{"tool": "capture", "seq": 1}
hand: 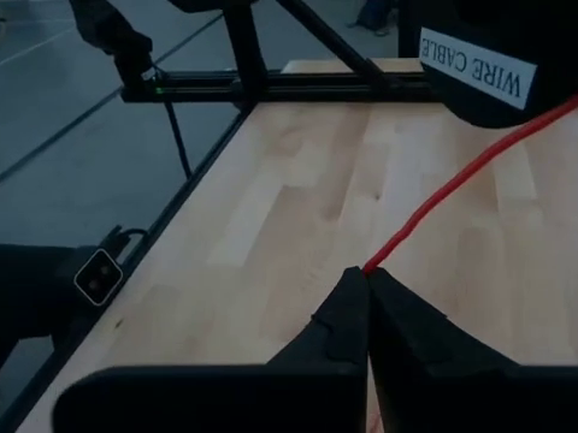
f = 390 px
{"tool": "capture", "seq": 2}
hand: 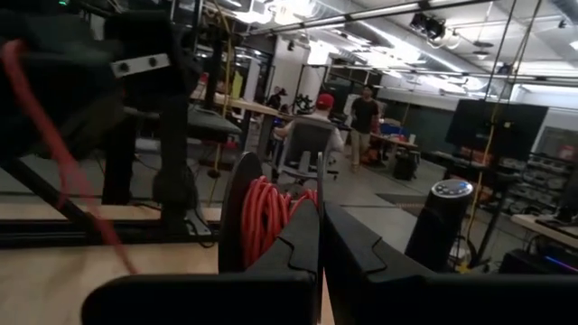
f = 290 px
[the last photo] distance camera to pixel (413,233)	108.4 cm
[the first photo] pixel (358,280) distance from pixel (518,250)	33.6 cm
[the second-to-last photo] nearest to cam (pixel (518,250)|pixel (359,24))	pixel (518,250)
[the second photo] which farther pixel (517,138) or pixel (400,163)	pixel (400,163)
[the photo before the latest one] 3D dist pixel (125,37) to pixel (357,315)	78.2 cm
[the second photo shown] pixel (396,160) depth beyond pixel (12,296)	549.0 cm
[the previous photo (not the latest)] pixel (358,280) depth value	9.4 cm
